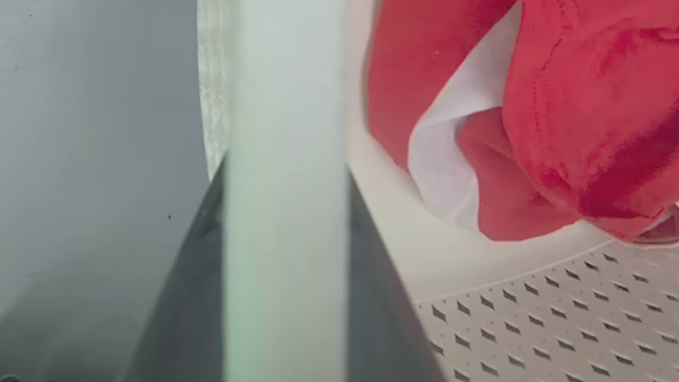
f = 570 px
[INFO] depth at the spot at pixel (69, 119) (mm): 405
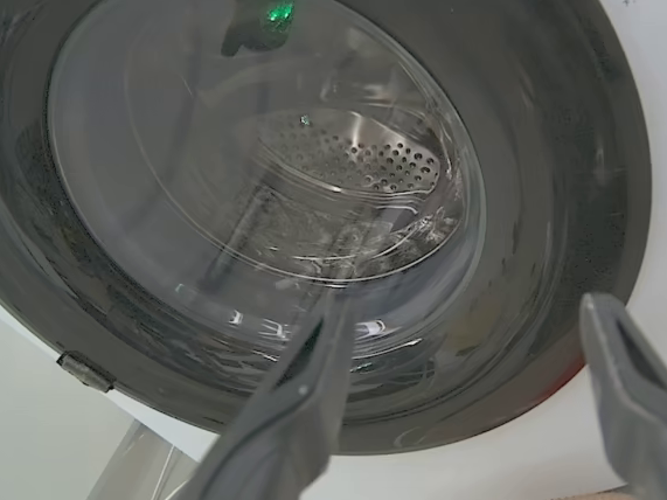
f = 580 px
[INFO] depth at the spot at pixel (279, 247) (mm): 536
